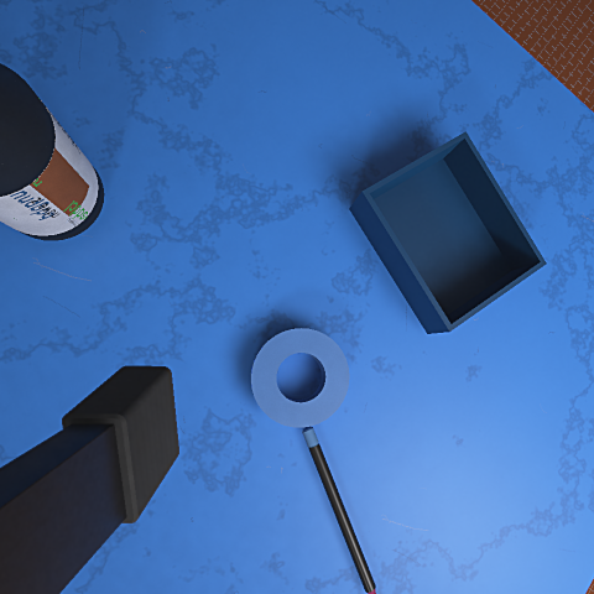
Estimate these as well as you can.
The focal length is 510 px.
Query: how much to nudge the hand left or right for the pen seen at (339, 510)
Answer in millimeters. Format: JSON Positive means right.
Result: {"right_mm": -24}
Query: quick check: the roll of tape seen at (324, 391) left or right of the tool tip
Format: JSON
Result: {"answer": "left"}
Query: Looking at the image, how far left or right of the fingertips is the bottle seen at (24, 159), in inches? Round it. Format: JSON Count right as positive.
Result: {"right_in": -6}
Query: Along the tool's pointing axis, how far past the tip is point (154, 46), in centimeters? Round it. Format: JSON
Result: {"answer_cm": 29}
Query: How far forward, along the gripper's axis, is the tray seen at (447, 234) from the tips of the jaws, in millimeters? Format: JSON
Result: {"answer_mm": 292}
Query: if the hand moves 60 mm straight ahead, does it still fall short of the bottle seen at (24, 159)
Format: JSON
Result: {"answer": true}
